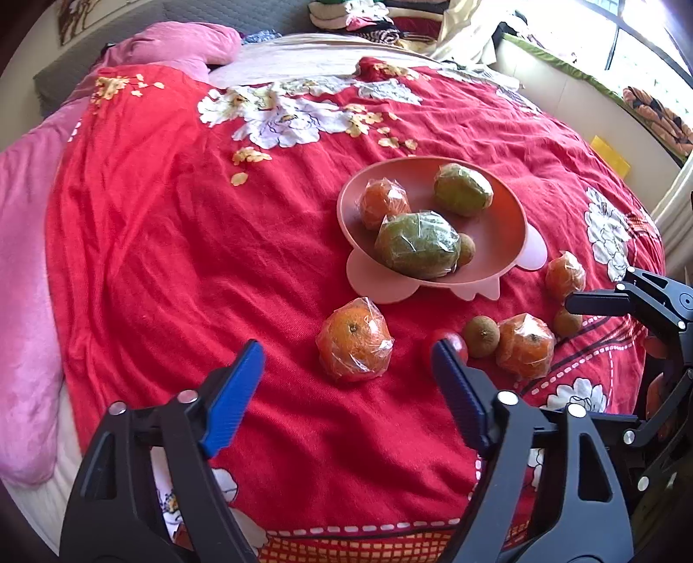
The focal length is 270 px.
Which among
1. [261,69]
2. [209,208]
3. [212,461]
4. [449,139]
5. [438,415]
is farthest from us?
[261,69]

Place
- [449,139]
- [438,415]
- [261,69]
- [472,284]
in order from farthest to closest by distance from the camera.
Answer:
[261,69] → [449,139] → [472,284] → [438,415]

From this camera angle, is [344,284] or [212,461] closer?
[212,461]

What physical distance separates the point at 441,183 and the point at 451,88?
15.20 inches

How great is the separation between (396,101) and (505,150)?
0.547 feet

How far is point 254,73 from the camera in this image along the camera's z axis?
1.714 ft

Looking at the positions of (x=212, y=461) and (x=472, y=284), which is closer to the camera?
(x=212, y=461)

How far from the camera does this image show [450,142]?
0.268 metres

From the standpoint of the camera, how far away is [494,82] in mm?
439

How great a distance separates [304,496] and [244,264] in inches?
5.96

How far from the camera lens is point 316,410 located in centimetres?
12.3

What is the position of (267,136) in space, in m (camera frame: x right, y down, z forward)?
(-0.090, -0.161, 0.266)

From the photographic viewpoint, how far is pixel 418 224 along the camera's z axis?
162mm

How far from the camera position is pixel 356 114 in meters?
0.284

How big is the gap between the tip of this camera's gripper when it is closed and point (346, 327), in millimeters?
10

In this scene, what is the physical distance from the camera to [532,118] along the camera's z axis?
369mm

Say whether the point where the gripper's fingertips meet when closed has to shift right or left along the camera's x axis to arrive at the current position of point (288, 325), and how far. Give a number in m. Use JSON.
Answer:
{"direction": "left", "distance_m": 0.034}

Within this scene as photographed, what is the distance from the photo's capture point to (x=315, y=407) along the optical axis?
4.84 inches

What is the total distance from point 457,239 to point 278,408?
14.6 cm

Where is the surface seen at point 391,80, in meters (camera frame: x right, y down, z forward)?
(0.079, -0.337, 0.363)

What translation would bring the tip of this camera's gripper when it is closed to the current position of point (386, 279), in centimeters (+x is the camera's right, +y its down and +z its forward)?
(2.5, -3.3, 3.3)

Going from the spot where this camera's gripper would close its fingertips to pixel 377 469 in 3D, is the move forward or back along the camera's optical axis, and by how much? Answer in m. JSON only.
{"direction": "back", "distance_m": 0.023}

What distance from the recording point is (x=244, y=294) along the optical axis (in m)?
0.166

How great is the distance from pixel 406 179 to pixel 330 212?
0.250 feet

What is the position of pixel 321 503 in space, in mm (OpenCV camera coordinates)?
(-12, 112, 97)

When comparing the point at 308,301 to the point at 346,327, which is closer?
the point at 346,327

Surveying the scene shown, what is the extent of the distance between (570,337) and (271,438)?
0.220m
